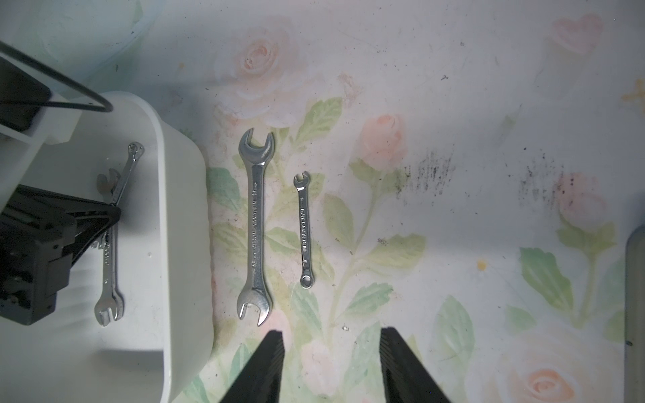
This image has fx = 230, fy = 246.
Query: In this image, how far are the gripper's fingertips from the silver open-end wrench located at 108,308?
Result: Approximately 26.9 cm.
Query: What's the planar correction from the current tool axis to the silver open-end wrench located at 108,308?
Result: Left by 22.6 cm, down by 10.5 cm.
